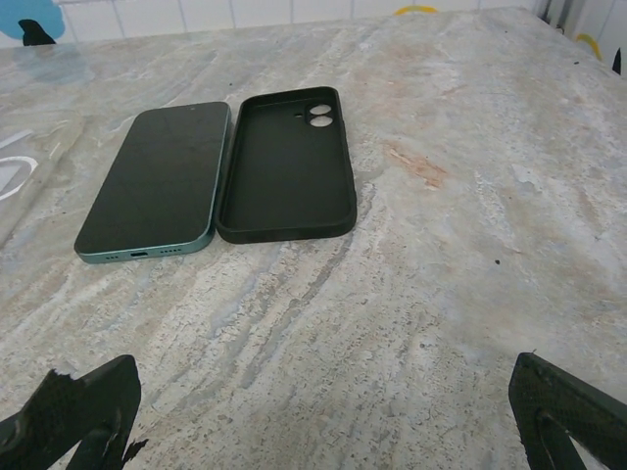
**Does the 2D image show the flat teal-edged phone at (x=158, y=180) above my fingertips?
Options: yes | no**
yes

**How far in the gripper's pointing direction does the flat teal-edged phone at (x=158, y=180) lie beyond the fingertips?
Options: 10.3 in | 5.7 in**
5.7 in

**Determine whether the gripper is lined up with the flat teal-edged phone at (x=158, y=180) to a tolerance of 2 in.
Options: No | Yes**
No

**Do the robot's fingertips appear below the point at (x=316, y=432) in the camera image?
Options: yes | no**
no

